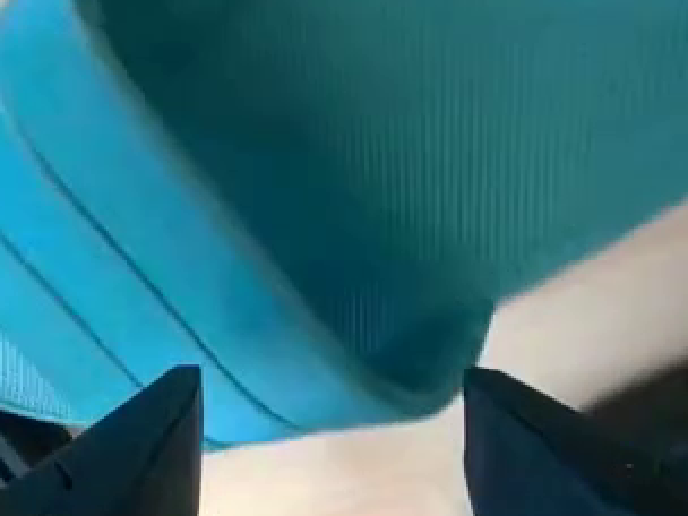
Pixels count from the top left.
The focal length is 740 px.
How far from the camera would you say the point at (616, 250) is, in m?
Depth: 0.178 meters.
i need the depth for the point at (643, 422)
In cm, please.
Somewhere near 19.0 centimeters.
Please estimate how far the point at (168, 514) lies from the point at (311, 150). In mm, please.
Somewhere around 99 millimeters.
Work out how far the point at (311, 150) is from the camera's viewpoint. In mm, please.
About 162 millimeters from the camera.
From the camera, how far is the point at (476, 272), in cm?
It's roughly 17.0 centimeters from the lens.
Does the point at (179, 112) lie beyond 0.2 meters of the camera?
no
